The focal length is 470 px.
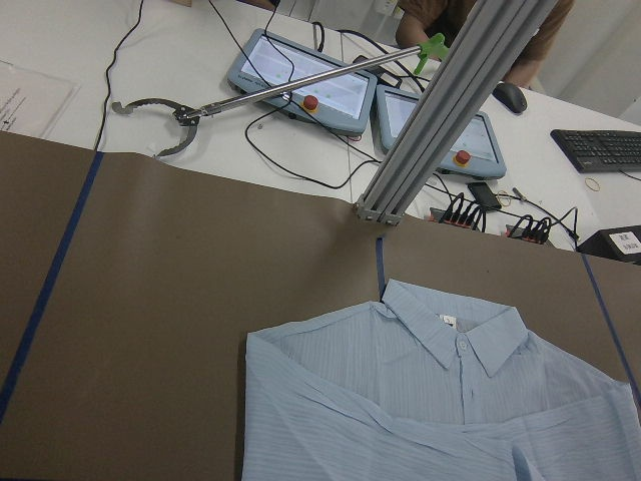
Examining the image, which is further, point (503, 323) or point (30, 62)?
point (30, 62)

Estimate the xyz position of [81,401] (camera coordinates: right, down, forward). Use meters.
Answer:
(-0.229, 0.151, 0.444)

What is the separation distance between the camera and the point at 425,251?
70.8 centimetres

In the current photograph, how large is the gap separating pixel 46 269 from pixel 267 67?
2.096ft

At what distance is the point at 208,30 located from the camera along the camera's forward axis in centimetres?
101.7

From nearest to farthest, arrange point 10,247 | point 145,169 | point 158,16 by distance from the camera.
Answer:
point 10,247 → point 145,169 → point 158,16

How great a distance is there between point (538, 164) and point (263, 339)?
0.92 metres

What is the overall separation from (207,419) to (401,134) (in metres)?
0.40

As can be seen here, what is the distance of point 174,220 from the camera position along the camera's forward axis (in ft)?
1.96

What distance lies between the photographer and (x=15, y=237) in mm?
516

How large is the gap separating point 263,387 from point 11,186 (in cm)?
38.1

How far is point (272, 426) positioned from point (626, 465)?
46.1 centimetres

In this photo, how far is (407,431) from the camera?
1.728 ft

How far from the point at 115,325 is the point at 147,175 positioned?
21.9 cm

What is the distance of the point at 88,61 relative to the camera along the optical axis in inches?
33.22

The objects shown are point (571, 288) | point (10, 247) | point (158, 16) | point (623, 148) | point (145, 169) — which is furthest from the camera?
point (623, 148)

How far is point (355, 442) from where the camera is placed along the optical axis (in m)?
0.50

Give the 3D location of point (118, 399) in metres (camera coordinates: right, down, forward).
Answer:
(-0.198, 0.153, 0.456)

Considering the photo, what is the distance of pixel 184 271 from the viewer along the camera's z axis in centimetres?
56.0

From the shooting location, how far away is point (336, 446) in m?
0.49

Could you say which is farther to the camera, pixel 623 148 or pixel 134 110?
pixel 623 148

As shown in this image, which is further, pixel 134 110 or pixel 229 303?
pixel 134 110

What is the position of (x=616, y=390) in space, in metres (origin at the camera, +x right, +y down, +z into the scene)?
(0.410, 0.204, 0.644)
